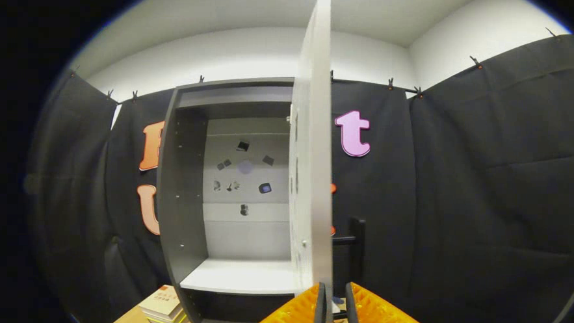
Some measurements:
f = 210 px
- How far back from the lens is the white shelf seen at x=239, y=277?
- 20.7in
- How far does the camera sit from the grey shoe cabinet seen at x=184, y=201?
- 24.3in
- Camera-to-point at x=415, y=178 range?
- 40.6in
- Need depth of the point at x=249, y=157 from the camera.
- 32.2in
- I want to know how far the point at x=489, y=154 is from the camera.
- 25.2in
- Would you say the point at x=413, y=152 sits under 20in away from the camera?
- no
